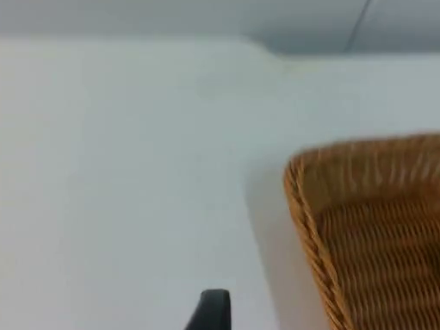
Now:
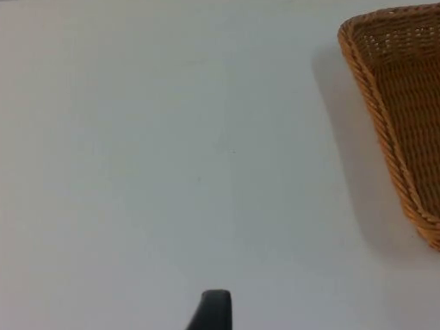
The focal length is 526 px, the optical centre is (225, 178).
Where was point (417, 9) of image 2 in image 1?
[379, 144]
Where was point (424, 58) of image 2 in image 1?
[381, 198]
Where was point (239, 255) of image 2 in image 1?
out of view
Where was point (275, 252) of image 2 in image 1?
out of view
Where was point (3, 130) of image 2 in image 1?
out of view
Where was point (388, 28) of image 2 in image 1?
[344, 168]
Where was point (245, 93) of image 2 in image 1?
[158, 243]
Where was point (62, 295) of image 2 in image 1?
out of view
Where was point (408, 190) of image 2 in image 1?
out of view
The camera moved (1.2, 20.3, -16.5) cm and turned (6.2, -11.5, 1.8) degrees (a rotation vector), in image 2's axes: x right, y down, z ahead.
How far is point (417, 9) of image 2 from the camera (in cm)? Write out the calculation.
Same point in image 1: (379, 144)
Lens distortion: small
Corrected for the turn = (379, 144) rotated by (-6.2, 11.5, -1.8) degrees = (502, 194)
Parallax in y = 194 - 9 = 185 px
Pixels from centre = 194 - 178 = 16 px
Depth = (focal length * move down - pixels from centre * move ahead) / parallax = (526 * 20.3 - 16 * (-16.5)) / 185 = (10677.8 - (-264)) / 185 = 10941.8 / 185 = 59.1 cm
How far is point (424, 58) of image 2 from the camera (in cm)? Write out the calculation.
Same point in image 1: (381, 198)
Lens distortion: small
Corrected for the turn = (381, 198) rotated by (-6.2, 11.5, -1.8) degrees = (509, 253)
Parallax in y = 253 - 58 = 195 px
Pixels from centre = 253 - 178 = 75 px
Depth = (focal length * move down - pixels from centre * move ahead) / parallax = (526 * 20.3 - 75 * (-16.5)) / 195 = (10677.8 - (-1237.5)) / 195 = 11915.3 / 195 = 61.1 cm
